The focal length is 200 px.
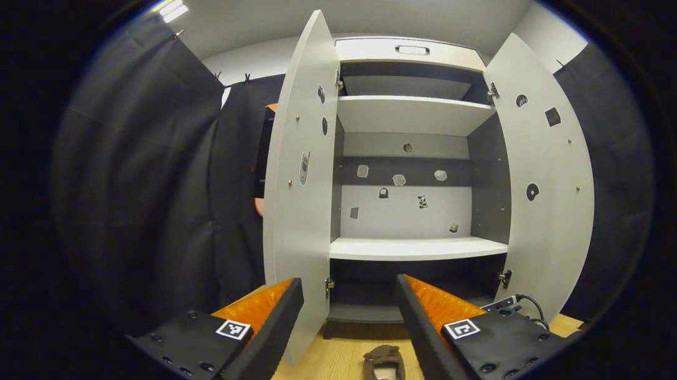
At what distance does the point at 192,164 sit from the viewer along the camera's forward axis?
2.600 feet

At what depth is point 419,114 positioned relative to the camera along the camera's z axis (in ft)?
1.86

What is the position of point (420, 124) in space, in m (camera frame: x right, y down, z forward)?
(0.292, -0.268, 0.639)

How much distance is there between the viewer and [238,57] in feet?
3.99

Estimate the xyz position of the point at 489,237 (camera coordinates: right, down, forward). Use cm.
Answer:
(48.4, 17.6, 49.5)

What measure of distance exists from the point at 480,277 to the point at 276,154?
724 mm

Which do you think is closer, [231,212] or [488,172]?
[488,172]

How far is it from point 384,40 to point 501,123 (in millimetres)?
498

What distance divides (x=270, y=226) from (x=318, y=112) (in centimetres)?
26.2

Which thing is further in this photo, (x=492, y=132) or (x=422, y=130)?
(x=422, y=130)

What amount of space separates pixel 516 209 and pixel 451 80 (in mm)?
530

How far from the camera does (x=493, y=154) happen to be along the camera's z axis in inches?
18.74

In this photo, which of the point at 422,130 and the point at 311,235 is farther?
the point at 422,130

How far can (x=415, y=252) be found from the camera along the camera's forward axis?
456 millimetres

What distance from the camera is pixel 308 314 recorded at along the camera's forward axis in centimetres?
30.4

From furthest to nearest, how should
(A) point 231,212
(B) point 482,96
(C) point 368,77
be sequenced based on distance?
(A) point 231,212 > (C) point 368,77 > (B) point 482,96

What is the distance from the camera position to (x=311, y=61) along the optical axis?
0.29 m

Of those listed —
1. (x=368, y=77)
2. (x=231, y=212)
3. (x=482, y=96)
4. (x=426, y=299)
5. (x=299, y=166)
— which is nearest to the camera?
(x=426, y=299)

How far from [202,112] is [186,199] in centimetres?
54.3

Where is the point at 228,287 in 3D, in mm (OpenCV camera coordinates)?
(-622, 617, 875)

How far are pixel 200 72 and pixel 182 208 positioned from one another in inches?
33.23

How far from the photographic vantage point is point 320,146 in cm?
37.5

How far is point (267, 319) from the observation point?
8.5cm
